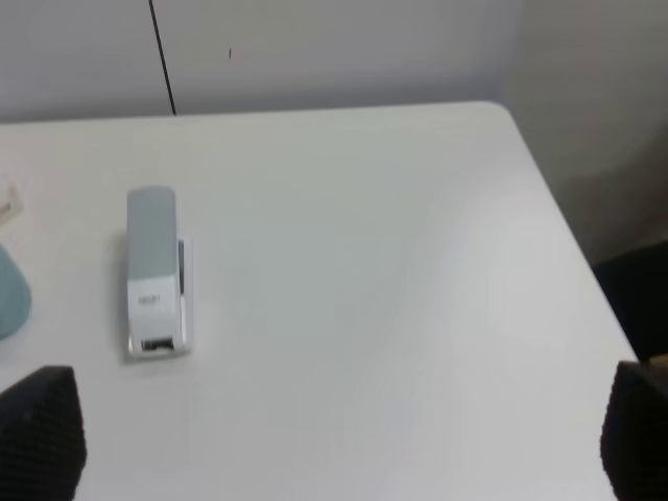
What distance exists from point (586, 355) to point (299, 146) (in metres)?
0.359

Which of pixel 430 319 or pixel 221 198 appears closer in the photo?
pixel 430 319

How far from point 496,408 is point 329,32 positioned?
0.433 m

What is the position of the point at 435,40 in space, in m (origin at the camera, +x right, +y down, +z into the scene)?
(0.116, -0.240, 0.708)

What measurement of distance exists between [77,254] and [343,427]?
0.958ft

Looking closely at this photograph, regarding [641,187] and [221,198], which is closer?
[221,198]

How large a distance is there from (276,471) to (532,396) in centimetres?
19.8

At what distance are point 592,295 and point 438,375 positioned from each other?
0.530 ft

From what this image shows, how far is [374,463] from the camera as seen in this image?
43.8cm

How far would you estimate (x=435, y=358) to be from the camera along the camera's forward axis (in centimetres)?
49.8

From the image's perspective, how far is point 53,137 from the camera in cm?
68.8

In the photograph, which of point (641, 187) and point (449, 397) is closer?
point (449, 397)

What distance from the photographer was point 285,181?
2.117 ft

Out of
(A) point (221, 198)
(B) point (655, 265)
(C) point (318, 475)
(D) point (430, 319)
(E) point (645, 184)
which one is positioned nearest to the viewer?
(C) point (318, 475)

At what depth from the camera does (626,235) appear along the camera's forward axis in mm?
1154

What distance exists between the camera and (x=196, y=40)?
0.671m

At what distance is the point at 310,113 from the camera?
72.7 cm

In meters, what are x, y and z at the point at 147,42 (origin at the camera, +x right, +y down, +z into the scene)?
(-0.193, -0.223, 0.666)

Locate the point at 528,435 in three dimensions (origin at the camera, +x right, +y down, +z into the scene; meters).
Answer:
(0.141, 0.129, 0.453)

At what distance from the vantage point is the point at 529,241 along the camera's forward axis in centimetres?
58.7

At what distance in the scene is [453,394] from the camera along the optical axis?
0.476 meters

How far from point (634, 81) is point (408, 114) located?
0.381 metres

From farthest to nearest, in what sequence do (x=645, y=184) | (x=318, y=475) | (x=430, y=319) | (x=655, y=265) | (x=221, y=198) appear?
(x=645, y=184) → (x=655, y=265) → (x=221, y=198) → (x=430, y=319) → (x=318, y=475)
